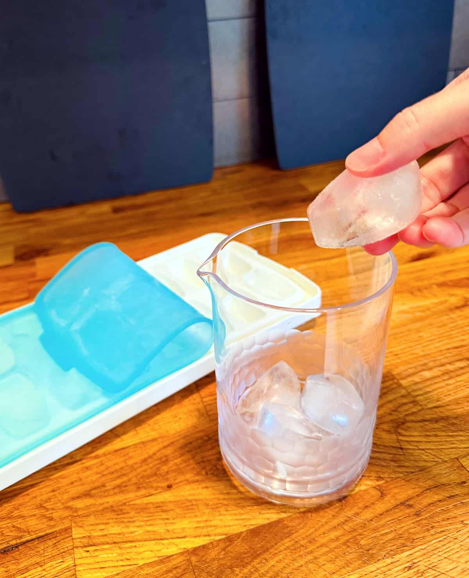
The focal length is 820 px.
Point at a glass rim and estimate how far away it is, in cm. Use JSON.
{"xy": [294, 309], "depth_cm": 34.9}
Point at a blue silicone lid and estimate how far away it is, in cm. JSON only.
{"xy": [114, 319], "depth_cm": 49.1}
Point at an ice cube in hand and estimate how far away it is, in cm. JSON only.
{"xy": [365, 207], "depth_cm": 36.2}
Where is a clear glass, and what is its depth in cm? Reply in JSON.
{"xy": [297, 359], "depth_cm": 44.8}
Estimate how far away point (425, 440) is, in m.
0.444
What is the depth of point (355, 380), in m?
0.422
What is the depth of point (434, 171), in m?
0.445
